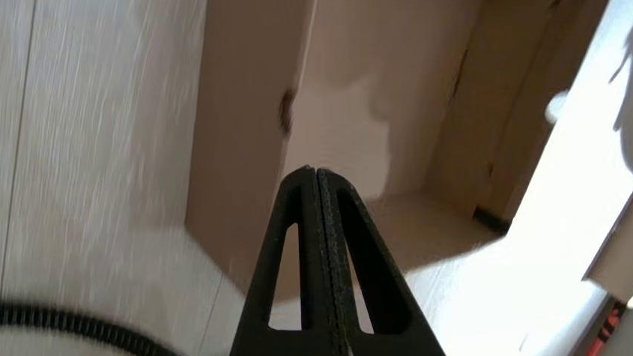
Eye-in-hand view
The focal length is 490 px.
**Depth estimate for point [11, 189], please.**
12.5 in

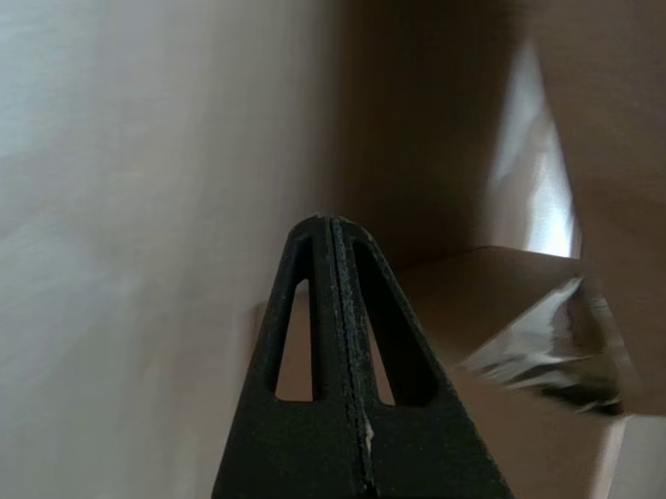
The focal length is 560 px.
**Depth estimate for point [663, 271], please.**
6.1 in

